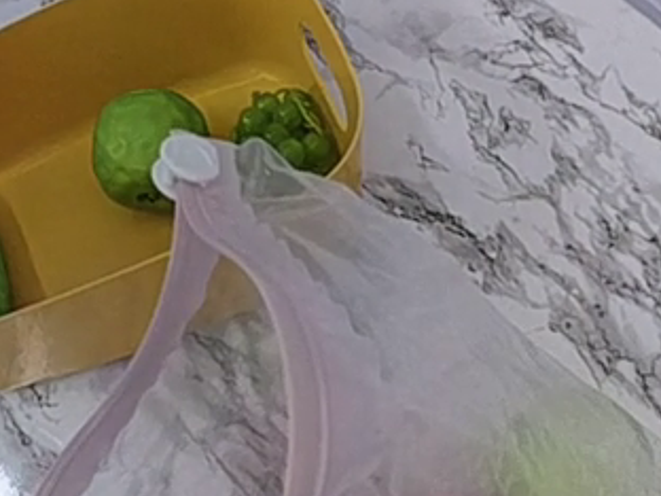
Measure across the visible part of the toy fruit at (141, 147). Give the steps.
Physical span ≈ 7.5 cm
Opposite edges: (117, 199), (169, 91)
Span in the image = √((169 - 117)² + (199 - 91)²) = 120 px
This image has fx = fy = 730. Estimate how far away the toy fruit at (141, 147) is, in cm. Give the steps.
Distance from the camera = focal length · physical span / span in the image = 730 · 7.5 / 120 = 45.6 cm
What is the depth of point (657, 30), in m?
0.462
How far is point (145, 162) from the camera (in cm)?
43.3
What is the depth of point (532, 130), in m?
0.451
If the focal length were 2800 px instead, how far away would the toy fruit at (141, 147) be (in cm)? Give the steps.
Distance from the camera = focal length · physical span / span in the image = 2800 · 7.5 / 120 = 175.0 cm
